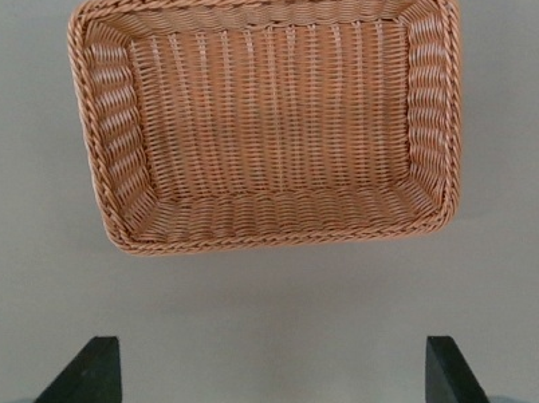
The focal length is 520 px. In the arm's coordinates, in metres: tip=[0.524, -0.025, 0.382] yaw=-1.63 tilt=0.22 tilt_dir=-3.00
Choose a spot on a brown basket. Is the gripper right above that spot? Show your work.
Brown basket: pixel (256, 115)
Where the gripper would land: (279, 102)
Offset right in the image ≈ -0.024 m
Offset up in the image ≈ -0.013 m
Image right, in the arm's axes = (cos(yaw), sin(yaw)) = (cos(-1.63), sin(-1.63)) = (-0.059, -0.998)
Image up, in the arm's axes = (-sin(yaw), cos(yaw)) = (0.998, -0.059)
Move = offset right × image right + offset up × image up = -0.024 × (-0.059, -0.998) + (-0.013) × (0.998, -0.059) = (-0.012, 0.025) m
Target = tip + move = (0.524, -0.025) + (-0.012, 0.025) = (0.512, 0.000) m
Distance to move = √((-0.012)² + 0.025²) = 0.028 m
Lined up (within 0.02 m)? 0.028 ≥ 0.02, so no
